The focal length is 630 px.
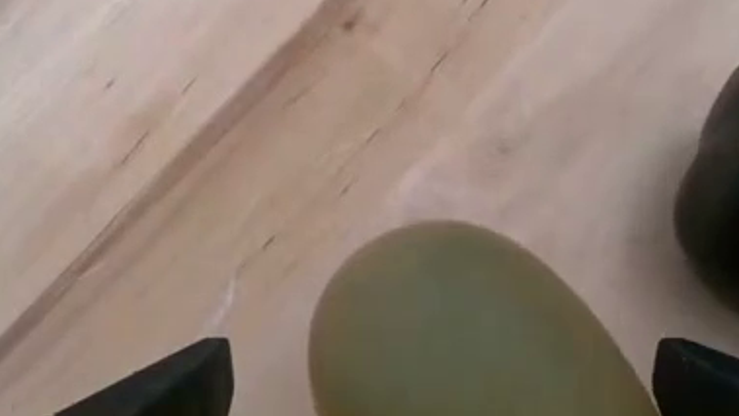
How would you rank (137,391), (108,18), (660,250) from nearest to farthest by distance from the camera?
(137,391) < (660,250) < (108,18)

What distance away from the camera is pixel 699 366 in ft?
0.296

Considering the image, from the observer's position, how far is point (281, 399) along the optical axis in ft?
0.449

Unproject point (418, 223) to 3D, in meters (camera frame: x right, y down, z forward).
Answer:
(0.010, 0.004, 0.134)

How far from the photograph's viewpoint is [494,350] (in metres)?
0.098

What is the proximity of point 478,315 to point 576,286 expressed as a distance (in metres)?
0.046

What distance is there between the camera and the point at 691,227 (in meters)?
0.117

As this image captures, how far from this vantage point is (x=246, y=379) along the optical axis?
0.455 ft

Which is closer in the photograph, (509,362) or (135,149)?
(509,362)

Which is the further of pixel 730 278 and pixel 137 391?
pixel 730 278

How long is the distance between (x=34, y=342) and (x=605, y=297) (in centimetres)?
13.0

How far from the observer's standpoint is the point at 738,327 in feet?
0.431

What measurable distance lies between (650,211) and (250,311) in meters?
0.093

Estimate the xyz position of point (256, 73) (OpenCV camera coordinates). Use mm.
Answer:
(-28, -33, 160)

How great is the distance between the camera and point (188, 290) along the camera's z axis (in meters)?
0.146

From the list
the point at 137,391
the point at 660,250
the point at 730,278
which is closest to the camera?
the point at 137,391

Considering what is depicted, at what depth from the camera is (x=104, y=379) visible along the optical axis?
0.142m

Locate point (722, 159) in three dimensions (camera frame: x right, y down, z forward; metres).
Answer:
(0.062, -0.009, 0.109)

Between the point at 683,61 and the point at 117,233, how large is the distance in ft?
0.461

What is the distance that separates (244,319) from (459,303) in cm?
5.9

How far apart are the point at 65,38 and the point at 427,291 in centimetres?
12.3

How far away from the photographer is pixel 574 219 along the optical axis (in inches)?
5.59
